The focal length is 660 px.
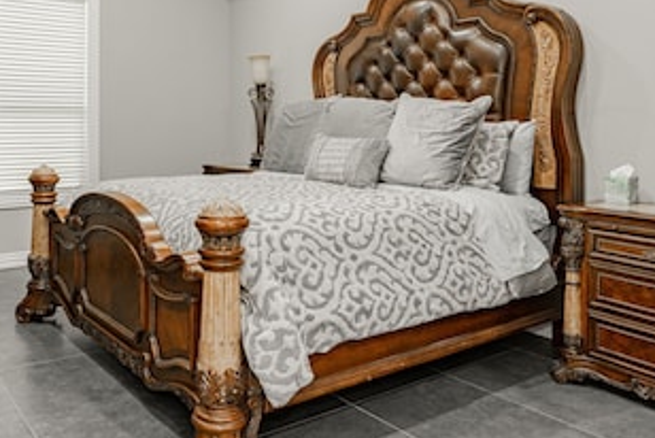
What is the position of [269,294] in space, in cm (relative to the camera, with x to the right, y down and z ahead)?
(-20, 24, 219)

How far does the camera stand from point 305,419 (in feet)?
8.85

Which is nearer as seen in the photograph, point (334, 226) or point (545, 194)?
point (334, 226)

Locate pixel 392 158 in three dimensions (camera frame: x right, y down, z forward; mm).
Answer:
(322, -320, 3447)

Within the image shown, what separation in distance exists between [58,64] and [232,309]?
12.5 ft

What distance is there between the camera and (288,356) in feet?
7.14

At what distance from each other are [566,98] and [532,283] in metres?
0.99

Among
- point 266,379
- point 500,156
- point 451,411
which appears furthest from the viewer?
point 500,156

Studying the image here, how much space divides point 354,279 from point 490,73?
1.83 meters

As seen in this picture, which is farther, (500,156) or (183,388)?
(500,156)

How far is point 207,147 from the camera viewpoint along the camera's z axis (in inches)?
236

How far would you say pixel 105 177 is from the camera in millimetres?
5406

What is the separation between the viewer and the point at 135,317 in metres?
2.62

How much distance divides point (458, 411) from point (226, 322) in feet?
3.91

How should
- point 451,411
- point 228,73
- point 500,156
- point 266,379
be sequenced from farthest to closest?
1. point 228,73
2. point 500,156
3. point 451,411
4. point 266,379

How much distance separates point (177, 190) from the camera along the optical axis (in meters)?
2.99

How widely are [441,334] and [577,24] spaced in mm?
1816

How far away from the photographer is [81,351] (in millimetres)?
3278

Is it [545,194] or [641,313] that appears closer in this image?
[641,313]

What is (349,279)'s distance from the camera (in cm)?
244

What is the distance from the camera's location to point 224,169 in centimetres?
508

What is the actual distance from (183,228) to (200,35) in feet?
12.5

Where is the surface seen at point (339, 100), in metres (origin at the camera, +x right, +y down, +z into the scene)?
(0.06, -0.73, 4.04)
